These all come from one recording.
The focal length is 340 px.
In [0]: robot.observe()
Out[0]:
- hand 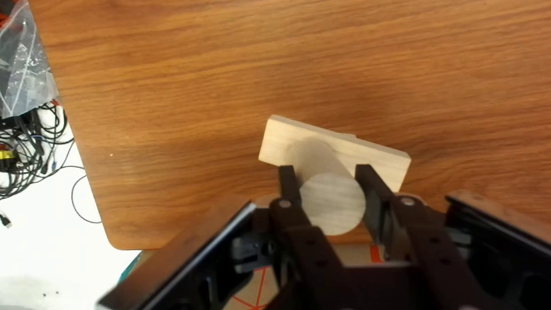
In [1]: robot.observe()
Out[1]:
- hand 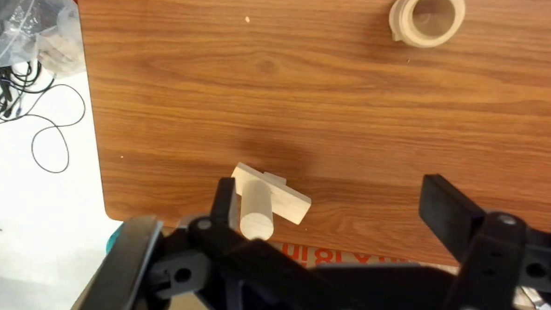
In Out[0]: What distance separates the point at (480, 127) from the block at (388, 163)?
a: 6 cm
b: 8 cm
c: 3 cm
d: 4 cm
b
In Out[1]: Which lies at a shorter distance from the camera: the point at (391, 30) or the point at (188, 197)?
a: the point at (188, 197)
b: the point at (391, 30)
b
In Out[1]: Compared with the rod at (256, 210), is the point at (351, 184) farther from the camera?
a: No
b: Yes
b
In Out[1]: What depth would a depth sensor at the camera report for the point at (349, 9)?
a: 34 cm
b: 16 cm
a
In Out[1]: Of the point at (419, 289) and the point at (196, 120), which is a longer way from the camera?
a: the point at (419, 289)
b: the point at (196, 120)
b
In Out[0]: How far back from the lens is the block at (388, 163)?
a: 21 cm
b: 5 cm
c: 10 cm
a
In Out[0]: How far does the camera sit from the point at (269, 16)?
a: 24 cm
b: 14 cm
a
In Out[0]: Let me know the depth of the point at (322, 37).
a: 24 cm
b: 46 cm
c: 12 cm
a
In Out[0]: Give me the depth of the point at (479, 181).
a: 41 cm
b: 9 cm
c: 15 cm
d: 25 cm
d
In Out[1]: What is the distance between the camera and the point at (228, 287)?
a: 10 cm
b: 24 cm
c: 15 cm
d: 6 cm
a
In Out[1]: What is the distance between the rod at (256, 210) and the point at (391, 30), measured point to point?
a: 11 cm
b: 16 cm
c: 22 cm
c
